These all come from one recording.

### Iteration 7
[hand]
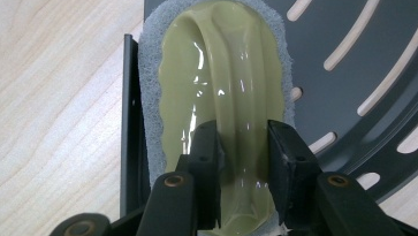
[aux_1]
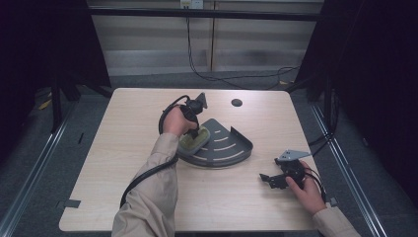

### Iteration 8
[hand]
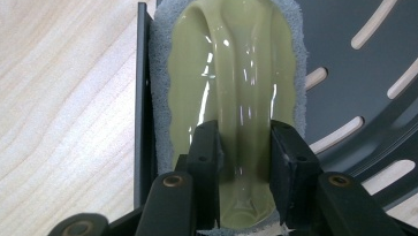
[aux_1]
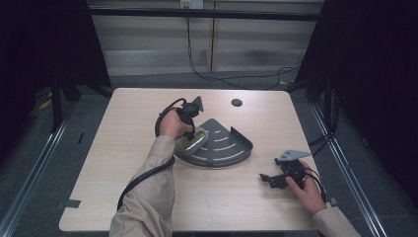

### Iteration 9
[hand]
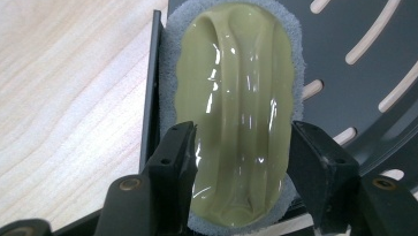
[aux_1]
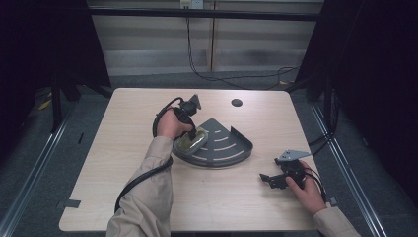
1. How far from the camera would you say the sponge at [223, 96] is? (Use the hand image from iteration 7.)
0.091 m
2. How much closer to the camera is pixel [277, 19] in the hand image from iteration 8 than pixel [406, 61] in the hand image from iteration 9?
0.068 m
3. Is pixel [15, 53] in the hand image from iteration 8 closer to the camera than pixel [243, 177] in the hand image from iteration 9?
No
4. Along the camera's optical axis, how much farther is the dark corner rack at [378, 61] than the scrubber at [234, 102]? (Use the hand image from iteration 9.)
0.047 m
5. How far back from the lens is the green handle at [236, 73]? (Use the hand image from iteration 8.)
0.088 m
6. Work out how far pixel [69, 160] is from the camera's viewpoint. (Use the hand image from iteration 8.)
0.154 m
